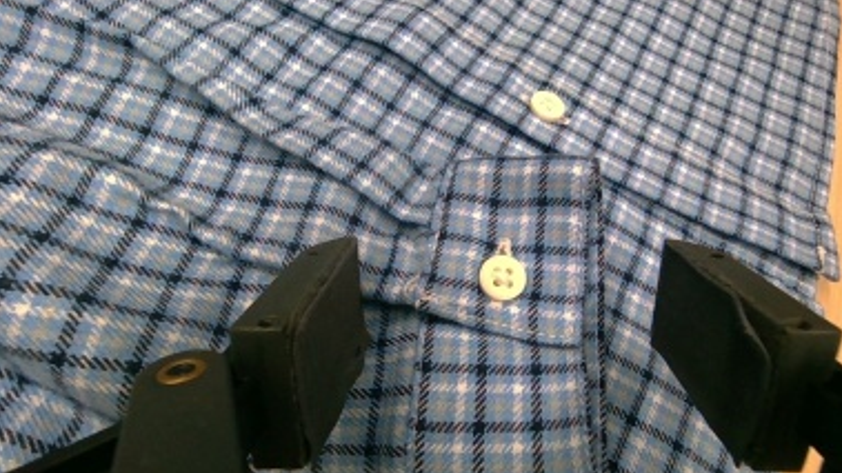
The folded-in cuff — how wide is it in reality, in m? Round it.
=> 0.03
